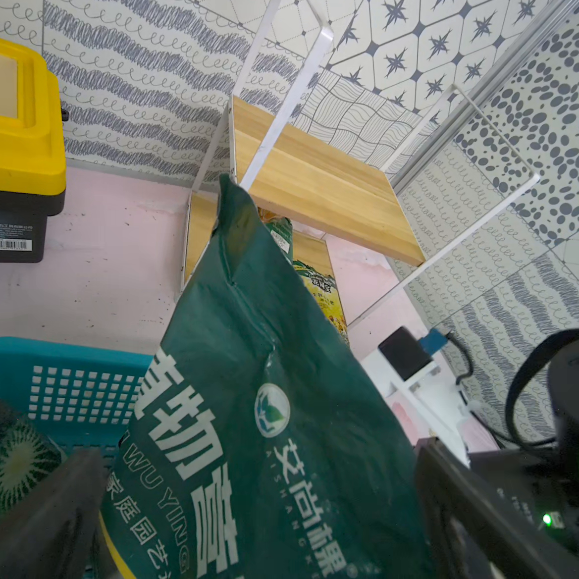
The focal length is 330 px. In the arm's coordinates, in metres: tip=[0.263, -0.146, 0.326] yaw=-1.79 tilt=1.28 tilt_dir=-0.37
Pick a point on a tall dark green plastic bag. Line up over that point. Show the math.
Tall dark green plastic bag: at (211, 513)
Where the gripper would land: (182, 521)
Gap right in the image ~ 0.008 m
Gap up in the image ~ 0.002 m
Image right, in the arm's axes = (cos(yaw), sin(yaw)) = (cos(-1.79), sin(-1.79)) = (-0.217, -0.976)
Image up, in the arm's axes = (-sin(yaw), cos(yaw)) = (0.976, -0.217)
Move = gap right * image right + gap up * image up = 0.008 * (-0.217, -0.976) + 0.002 * (0.976, -0.217) = (0.000, -0.008) m
New position = tip + move = (0.263, -0.146) + (0.000, -0.008) = (0.263, -0.154) m
Length of the move = sqrt(0.000**2 + (-0.008)**2) = 0.008 m
Lined up already (within 0.02 m)? 0.008 < 0.02, so yes
